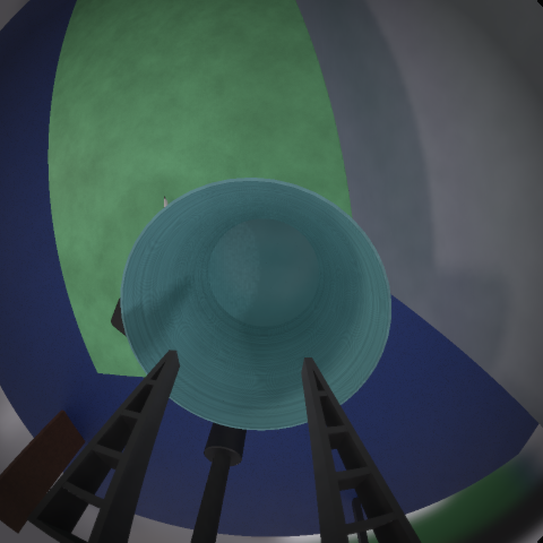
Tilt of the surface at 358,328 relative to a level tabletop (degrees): 83
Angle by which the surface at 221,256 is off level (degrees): 0
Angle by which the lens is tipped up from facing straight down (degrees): 13
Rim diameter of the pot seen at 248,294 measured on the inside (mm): 213
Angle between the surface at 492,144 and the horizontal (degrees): 90
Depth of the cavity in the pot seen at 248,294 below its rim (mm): 179
